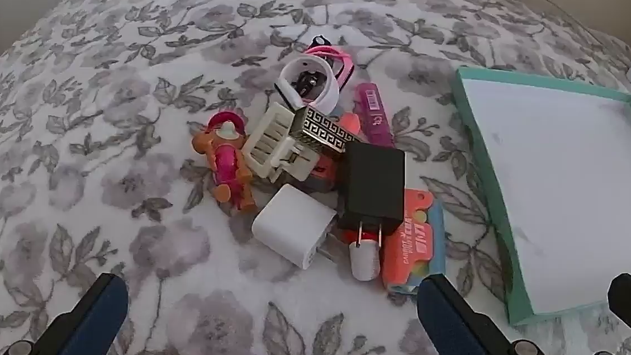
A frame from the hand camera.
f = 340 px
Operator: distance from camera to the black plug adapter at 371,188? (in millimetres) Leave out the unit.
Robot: 200
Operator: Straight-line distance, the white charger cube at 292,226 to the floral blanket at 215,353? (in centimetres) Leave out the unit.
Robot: 9.6
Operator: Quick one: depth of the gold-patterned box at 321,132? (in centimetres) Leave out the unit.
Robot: 22.4
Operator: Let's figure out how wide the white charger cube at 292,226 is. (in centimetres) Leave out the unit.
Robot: 4.4
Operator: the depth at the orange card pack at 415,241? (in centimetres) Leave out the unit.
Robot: 20.2
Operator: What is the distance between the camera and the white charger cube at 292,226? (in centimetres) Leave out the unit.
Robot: 21.6
